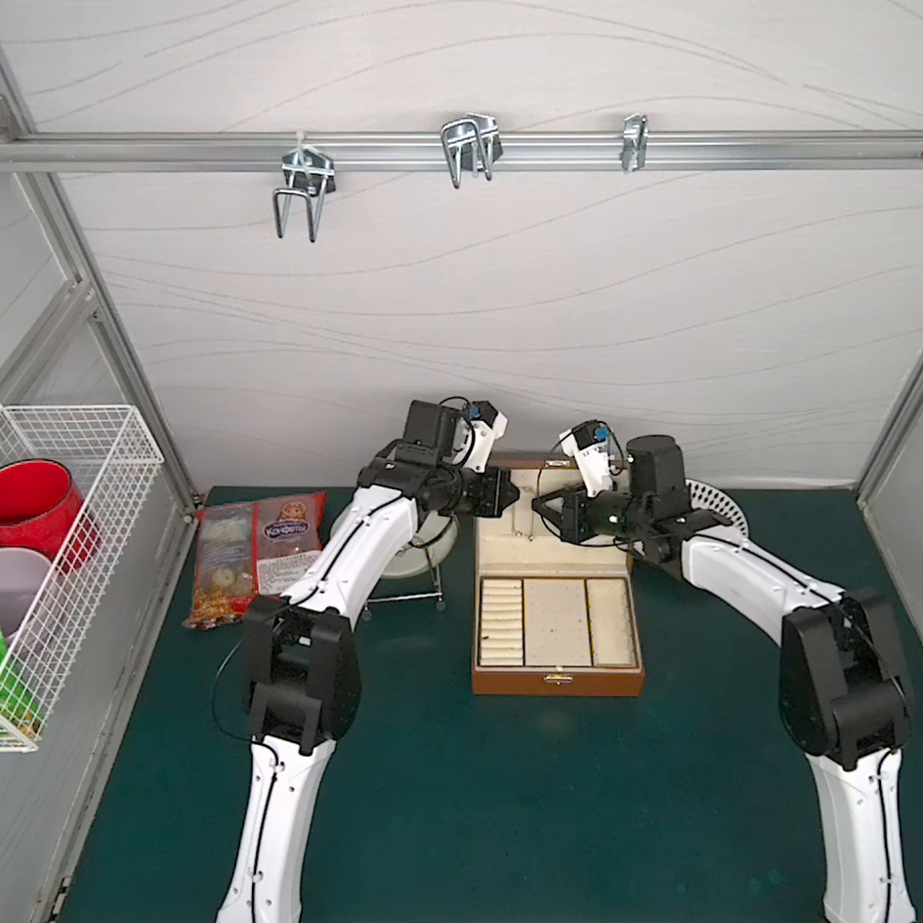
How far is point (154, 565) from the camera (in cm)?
118.4
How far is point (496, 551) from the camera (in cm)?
104.8
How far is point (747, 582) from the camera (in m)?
0.679
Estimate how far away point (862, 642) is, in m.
0.628
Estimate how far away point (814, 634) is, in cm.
58.4
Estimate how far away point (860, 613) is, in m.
0.621
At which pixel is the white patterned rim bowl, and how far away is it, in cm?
(701, 496), 120.1 cm
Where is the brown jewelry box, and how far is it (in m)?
(556, 617), 0.999 m
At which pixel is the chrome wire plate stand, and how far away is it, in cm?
(438, 595), 106.8 cm
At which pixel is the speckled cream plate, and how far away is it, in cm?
(432, 539), 90.4 cm
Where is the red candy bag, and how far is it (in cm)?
(246, 551), 109.5 cm
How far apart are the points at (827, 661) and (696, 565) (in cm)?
18.6
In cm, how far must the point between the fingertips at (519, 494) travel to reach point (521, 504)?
1.6
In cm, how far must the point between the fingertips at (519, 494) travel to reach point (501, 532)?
7.1
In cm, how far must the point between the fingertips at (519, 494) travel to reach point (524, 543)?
8.4
